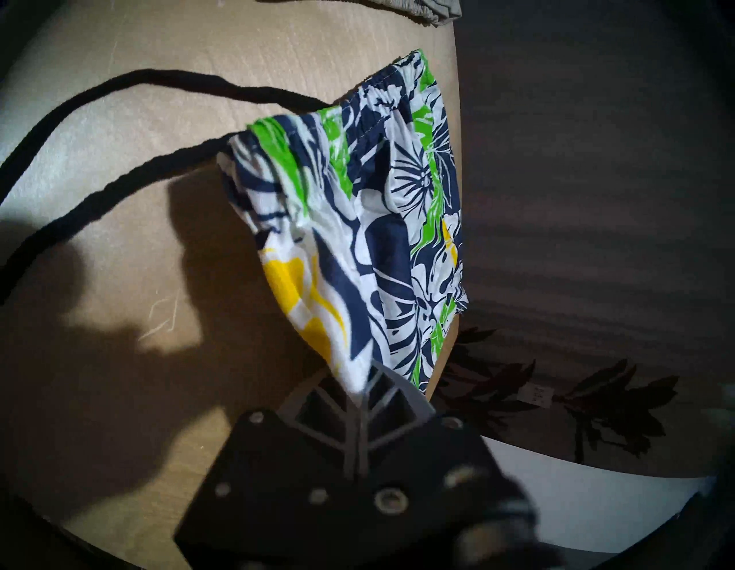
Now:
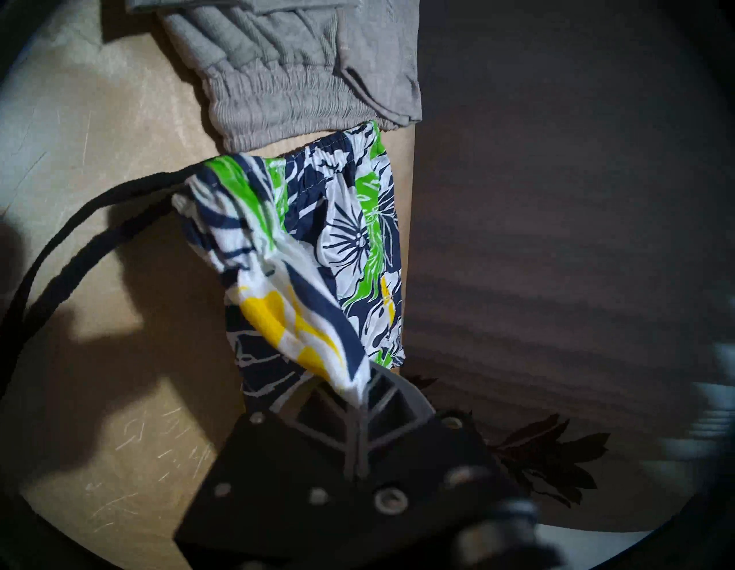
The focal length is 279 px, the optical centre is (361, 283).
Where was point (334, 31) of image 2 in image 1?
out of view
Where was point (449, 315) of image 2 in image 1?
[506, 258]
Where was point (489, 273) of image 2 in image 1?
[548, 207]
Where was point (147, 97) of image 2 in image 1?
out of view
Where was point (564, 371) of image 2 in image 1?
[632, 311]
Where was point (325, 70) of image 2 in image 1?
out of view
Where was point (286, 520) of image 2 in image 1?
on the gripper
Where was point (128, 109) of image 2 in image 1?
out of view
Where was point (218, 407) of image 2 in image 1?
[272, 303]
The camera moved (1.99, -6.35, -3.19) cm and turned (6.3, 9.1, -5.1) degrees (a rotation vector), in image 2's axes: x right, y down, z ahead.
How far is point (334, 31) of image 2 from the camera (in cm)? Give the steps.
In image 1: out of view, so can't triangulate
Depth by eye ≈ 18.0 cm
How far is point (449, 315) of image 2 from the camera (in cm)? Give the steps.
In image 1: (506, 258)
Lens distortion: small
With the camera's turn undone = (506, 258) rotated by (-6.3, -9.1, 5.1) degrees = (454, 300)
Shift in y = 300 − 315 = -15 px
Pixels from centre = 300 − 283 = 17 px
Depth = (focal length × move down − pixels from centre × move ahead) / shift = (279 × (-6.35) − 17 × (-3.19)) / (-15) = (-1771.65 − (-54.23)) / (-15) = -1717.42 / (-15) = 114.5 cm
